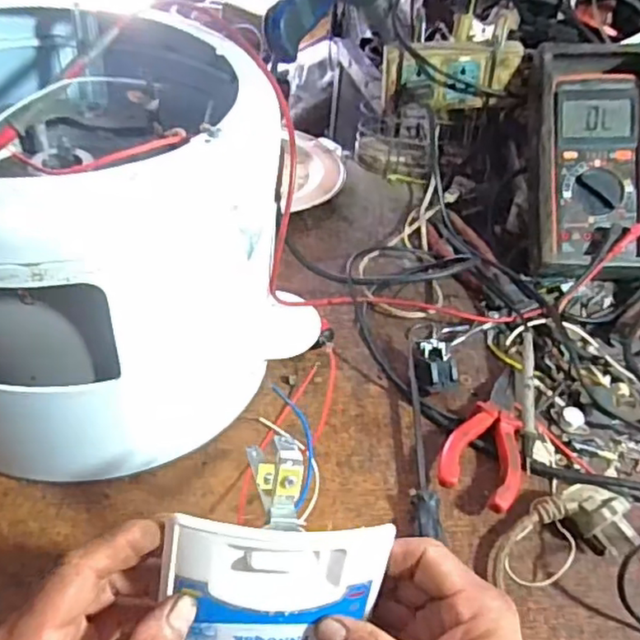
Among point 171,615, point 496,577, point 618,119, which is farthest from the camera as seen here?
point 618,119

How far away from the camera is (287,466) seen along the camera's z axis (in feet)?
0.975

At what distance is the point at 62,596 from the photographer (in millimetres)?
251

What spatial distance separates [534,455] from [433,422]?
75mm

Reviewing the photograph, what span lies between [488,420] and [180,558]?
252 mm

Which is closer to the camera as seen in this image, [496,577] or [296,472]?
[296,472]

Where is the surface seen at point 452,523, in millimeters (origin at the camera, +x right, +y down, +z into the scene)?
(88, 135, 401)

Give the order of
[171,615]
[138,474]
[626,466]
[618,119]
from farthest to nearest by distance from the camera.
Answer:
[618,119] → [626,466] → [138,474] → [171,615]

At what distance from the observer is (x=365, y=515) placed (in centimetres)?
39.8

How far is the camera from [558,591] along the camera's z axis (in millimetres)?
372

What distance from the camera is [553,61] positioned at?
0.604m

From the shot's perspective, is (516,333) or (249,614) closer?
(249,614)

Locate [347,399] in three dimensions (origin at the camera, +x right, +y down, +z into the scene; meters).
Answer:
(0.021, 0.062, 0.474)

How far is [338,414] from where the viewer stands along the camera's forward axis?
46.0 centimetres

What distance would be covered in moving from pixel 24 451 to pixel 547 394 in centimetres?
38.0

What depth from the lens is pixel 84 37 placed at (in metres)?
0.437

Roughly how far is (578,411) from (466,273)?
17.5 cm

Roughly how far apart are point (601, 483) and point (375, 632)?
22.2cm

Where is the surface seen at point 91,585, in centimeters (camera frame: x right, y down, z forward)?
(-10.0, 11.7, 26.0)

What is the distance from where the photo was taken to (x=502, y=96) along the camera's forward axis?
632 mm

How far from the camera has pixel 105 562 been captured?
26.5 cm

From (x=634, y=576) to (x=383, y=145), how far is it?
510 mm

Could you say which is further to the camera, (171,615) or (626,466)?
(626,466)
